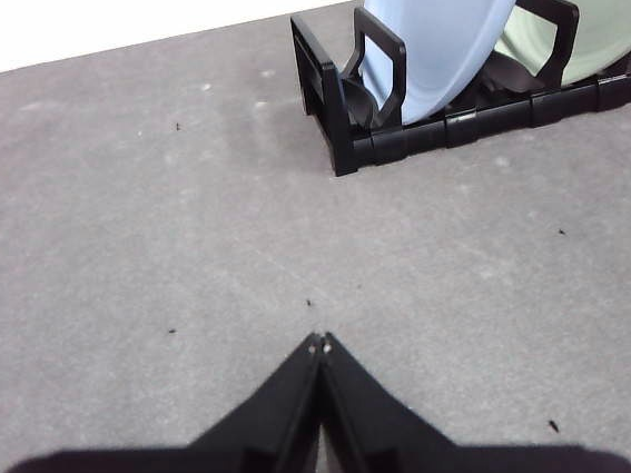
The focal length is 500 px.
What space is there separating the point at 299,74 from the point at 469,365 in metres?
0.30

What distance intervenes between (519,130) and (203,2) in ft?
1.54

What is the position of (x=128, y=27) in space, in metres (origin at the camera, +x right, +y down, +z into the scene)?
(-0.239, -0.267, 0.658)

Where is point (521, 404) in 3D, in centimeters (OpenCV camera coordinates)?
(8.4, 6.9, 20.6)

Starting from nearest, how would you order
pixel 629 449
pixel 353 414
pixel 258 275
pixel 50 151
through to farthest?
pixel 353 414 → pixel 629 449 → pixel 258 275 → pixel 50 151

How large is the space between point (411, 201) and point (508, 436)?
0.16m

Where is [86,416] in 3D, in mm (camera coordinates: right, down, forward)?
(-105, 82, 231)

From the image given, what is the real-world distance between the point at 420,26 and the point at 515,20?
0.317 ft

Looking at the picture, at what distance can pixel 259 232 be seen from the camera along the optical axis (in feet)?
1.05

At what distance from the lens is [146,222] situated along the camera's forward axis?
34.6cm

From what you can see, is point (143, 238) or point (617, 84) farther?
point (617, 84)

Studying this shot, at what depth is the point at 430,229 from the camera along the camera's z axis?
0.30m

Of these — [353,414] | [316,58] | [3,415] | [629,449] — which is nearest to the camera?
[353,414]

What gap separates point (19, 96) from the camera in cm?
56.8

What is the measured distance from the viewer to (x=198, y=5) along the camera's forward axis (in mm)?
663

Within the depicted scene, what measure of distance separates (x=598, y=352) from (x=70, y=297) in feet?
0.91

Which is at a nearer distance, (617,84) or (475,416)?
(475,416)

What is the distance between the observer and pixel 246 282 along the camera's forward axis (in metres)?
0.29

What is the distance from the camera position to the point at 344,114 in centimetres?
33.7

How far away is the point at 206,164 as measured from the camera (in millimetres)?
396

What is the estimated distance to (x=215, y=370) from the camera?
241 millimetres

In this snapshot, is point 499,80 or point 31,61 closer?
point 499,80

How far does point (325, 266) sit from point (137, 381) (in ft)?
0.38
